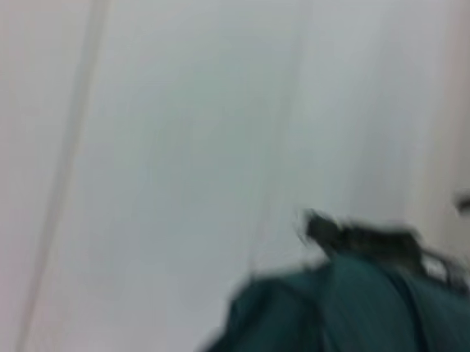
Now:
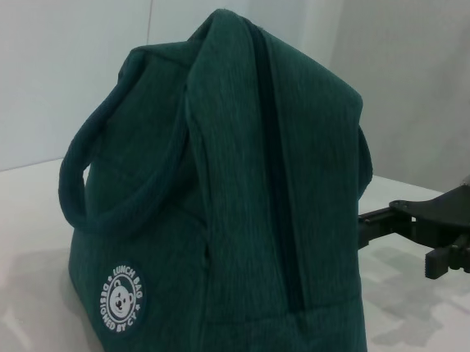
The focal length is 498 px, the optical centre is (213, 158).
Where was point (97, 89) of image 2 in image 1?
[191, 277]
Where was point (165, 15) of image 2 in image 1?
[262, 209]
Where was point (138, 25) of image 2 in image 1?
[237, 218]
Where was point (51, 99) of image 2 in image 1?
[147, 285]
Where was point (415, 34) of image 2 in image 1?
out of view
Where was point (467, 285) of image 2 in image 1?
out of view
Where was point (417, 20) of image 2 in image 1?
out of view
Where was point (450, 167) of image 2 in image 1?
out of view
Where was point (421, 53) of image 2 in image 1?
out of view
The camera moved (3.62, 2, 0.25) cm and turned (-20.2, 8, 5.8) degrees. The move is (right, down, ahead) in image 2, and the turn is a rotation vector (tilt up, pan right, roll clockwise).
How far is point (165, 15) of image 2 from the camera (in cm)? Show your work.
Match in image 1: (262, 209)
Lens distortion: small
Without the rotation = (262, 209) rotated by (20.2, -8, -5.8) degrees = (188, 29)
Parallax in x = 188 − 165 = 23 px
Pixels from centre = 188 − 213 = -25 px
Depth = (focal length × move right − pixels from centre × move ahead) ÷ parallax = (498 × 3.62 − (-25) × 0.25) ÷ 23 = (1802.76 − (-6.25)) ÷ 23 = 1809.01 ÷ 23 = 78.7 cm
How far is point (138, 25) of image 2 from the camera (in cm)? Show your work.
Match in image 1: (237, 218)
Lens distortion: small
Without the rotation = (237, 218) rotated by (20.2, -8, -5.8) degrees = (163, 41)
Parallax in x = 163 − 138 = 25 px
Pixels from centre = 163 − 213 = -50 px
Depth = (focal length × move right − pixels from centre × move ahead) ÷ parallax = (498 × 3.62 − (-50) × 0.25) ÷ 25 = (1802.76 − (-12.5)) ÷ 25 = 1815.26 ÷ 25 = 72.6 cm
